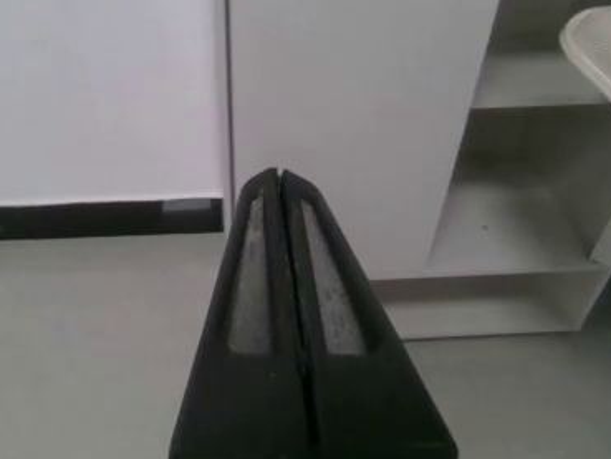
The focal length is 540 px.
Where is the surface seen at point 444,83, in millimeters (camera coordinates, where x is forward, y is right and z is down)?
(586, 145, -155)

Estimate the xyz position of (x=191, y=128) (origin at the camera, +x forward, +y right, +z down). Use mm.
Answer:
(869, -191, -168)

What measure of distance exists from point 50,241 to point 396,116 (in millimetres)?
663

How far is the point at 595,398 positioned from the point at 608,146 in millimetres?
369

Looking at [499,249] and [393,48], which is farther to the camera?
[499,249]

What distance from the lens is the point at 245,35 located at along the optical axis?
1.671ft

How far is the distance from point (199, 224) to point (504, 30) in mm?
590

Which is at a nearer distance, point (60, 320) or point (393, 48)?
point (393, 48)

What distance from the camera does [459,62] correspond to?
0.574 meters

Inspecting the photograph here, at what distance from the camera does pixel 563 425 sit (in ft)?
2.673

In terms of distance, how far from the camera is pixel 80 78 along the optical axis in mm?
786

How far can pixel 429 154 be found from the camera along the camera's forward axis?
644mm

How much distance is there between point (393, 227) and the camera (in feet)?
2.331

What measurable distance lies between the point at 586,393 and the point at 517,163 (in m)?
0.380

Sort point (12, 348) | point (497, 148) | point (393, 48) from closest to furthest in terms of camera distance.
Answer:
1. point (393, 48)
2. point (12, 348)
3. point (497, 148)

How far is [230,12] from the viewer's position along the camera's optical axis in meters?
0.492

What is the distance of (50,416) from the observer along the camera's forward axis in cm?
71.4

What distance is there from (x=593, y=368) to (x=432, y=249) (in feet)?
1.052

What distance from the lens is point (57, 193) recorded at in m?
0.895

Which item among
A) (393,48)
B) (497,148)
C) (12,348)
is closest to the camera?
(393,48)

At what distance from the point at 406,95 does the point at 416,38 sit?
0.201 feet

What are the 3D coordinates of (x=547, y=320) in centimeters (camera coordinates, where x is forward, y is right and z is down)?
(92.4, 38.5, 14.6)

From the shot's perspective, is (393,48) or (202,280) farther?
(202,280)
